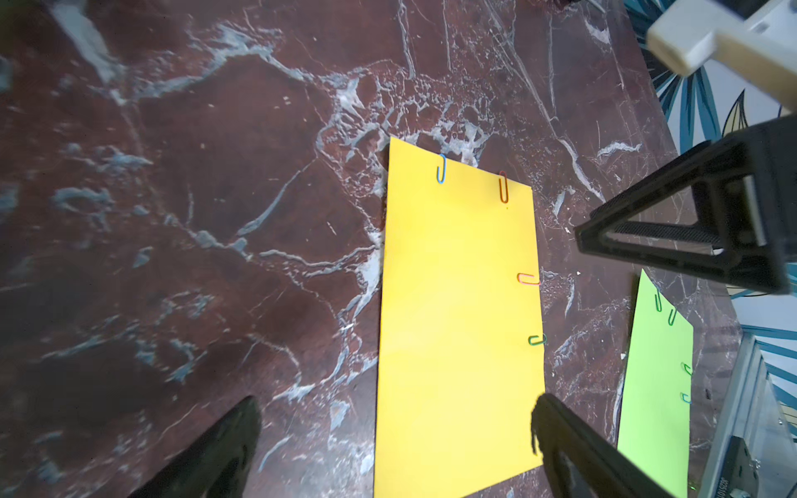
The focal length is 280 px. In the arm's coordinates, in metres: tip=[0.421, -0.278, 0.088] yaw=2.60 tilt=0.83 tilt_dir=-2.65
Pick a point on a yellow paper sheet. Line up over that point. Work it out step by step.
Yellow paper sheet: at (460, 365)
Spot straight below the gripper: (338, 370)
Offset right in the picture ~ 0.087 m
Offset up in the picture ~ -0.005 m
Picture right, in the arm's axes = (cos(yaw), sin(yaw)) = (cos(2.60), sin(2.60)) = (-0.857, 0.516)
Picture up, in the arm's axes = (-sin(yaw), cos(yaw)) = (-0.516, -0.857)
Move = offset right * picture right + offset up * picture up = 0.087 * (-0.857, 0.516) + (-0.005) * (-0.516, -0.857) = (-0.072, 0.049) m
Goal = tip + move = (0.421, -0.278) + (-0.072, 0.049) = (0.349, -0.229) m
Length of the move = sqrt((-0.072)**2 + 0.049**2) = 0.087 m
Lined up already (within 0.02 m)? 0.087 >= 0.02, so no
